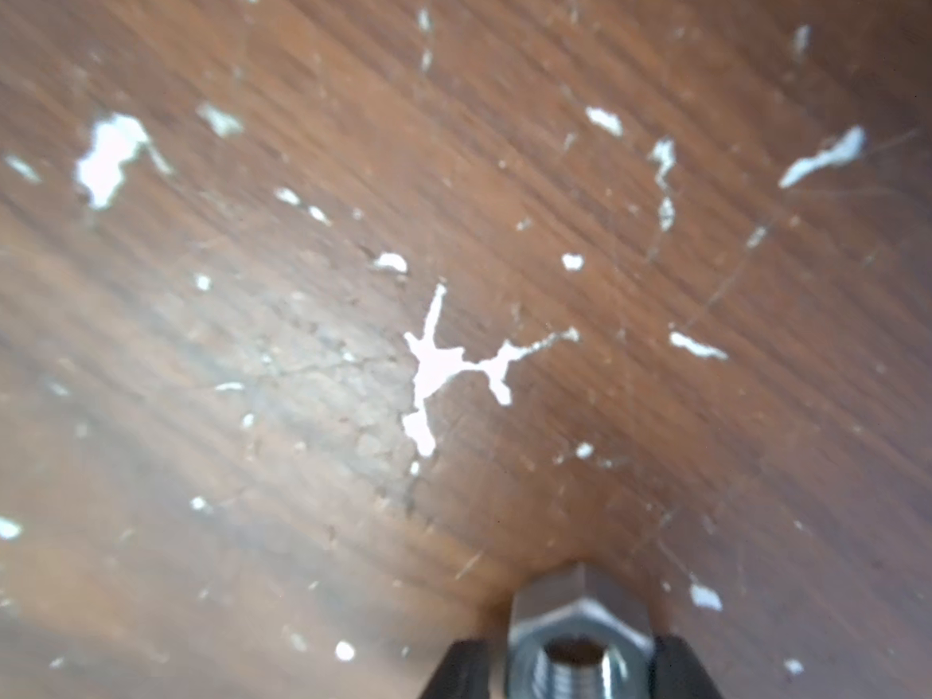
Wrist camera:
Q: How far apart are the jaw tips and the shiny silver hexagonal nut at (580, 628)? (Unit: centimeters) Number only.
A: 1.2
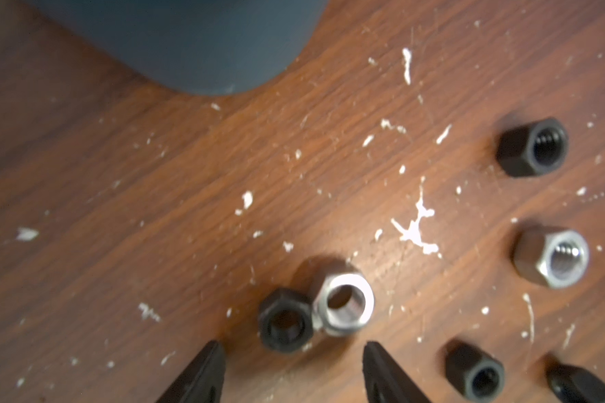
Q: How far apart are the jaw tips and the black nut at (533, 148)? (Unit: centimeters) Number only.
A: 13.3
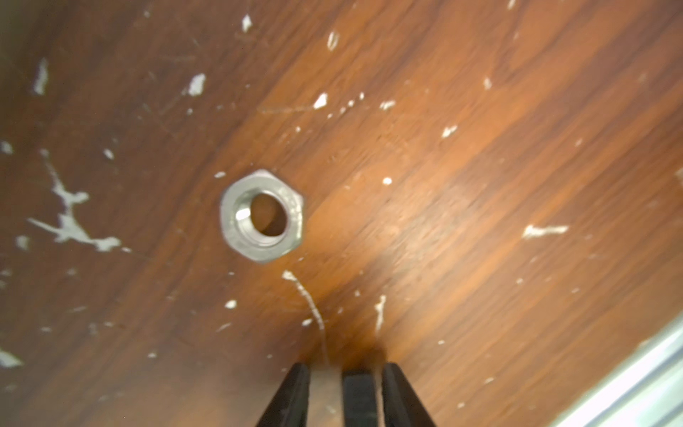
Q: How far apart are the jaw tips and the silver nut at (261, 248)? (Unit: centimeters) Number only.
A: 5.7
